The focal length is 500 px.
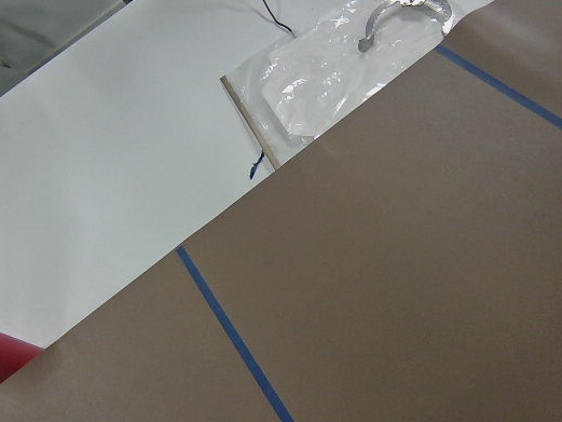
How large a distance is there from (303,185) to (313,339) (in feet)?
0.599

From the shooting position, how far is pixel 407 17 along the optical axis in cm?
80.6

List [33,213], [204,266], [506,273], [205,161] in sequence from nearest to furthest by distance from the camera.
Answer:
[506,273], [204,266], [205,161], [33,213]

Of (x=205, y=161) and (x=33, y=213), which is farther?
(x=33, y=213)

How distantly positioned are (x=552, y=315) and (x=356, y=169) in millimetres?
247

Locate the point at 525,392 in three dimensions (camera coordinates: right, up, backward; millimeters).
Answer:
(204, -151, -414)

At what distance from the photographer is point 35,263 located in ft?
2.615

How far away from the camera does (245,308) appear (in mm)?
532

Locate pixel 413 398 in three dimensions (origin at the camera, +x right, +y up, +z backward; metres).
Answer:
(0.117, -0.165, -0.438)

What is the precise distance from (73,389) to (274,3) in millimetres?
726

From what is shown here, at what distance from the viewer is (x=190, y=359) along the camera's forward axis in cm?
52.3

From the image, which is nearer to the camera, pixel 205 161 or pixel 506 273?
pixel 506 273

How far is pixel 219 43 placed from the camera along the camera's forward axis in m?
0.925

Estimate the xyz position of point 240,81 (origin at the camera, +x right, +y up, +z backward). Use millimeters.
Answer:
(-69, 219, -853)

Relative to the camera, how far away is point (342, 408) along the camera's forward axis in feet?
1.485

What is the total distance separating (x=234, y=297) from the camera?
1.778 feet

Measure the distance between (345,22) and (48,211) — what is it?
592mm

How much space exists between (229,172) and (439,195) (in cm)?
34.7

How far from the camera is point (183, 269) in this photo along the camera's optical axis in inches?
22.84

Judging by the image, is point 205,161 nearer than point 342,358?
No

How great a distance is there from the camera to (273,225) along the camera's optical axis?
572 millimetres

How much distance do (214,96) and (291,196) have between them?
353 millimetres

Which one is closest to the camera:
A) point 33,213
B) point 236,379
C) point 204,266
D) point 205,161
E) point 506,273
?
point 506,273
